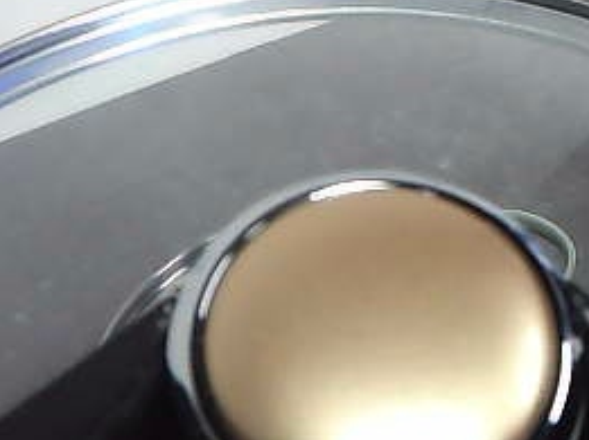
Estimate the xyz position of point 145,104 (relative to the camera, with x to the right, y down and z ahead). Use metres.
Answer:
(-0.113, -0.088, 0.787)

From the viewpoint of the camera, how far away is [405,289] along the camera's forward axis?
0.336 ft

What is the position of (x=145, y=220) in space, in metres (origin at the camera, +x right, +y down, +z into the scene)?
(-0.105, -0.001, 0.737)

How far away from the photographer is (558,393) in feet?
0.32

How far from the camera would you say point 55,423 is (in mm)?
98

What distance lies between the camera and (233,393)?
0.10 meters

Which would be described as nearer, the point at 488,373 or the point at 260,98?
the point at 488,373

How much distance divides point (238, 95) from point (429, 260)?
2.193 feet

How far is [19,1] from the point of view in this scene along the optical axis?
2.862 feet

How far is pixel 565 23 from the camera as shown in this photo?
196 millimetres

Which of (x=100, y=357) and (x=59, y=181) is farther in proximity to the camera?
(x=59, y=181)

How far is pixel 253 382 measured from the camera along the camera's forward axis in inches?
3.85

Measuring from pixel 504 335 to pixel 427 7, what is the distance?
0.391ft

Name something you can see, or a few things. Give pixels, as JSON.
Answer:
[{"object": "lid", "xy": [317, 53]}]

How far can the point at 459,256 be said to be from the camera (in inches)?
4.11
